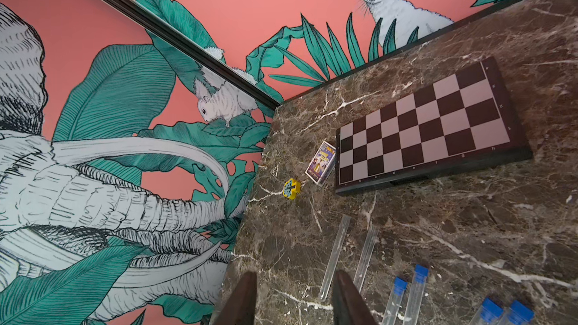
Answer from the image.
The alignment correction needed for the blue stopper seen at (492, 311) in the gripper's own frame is 8.4 inches right and 6.4 inches down.
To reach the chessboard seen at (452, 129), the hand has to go right.
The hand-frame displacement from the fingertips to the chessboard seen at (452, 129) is 8.9 inches right, 1.2 inches down and 9.4 inches forward.
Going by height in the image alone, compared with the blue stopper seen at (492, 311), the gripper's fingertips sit higher.
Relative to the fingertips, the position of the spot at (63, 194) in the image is higher.
